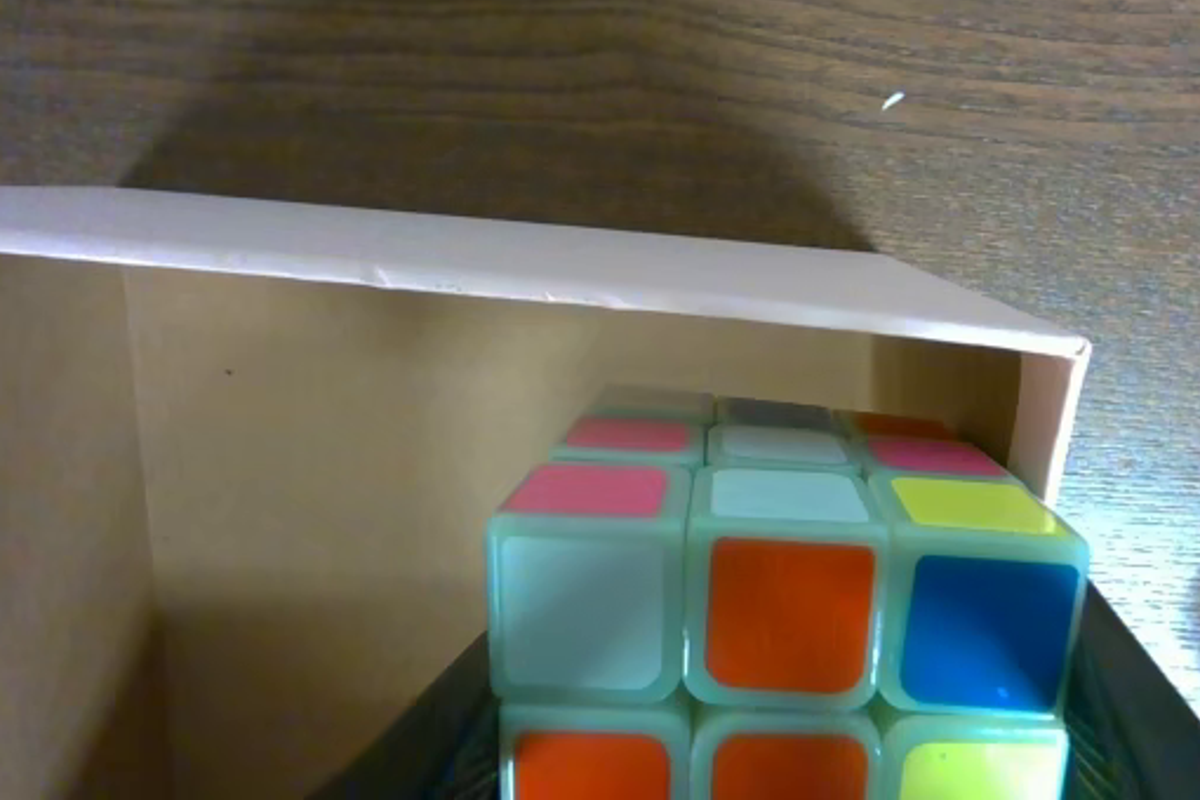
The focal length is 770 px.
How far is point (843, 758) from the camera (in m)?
0.08
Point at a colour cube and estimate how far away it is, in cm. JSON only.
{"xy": [768, 754], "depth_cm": 7.7}
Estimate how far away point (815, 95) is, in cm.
17.9
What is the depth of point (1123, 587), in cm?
21.3
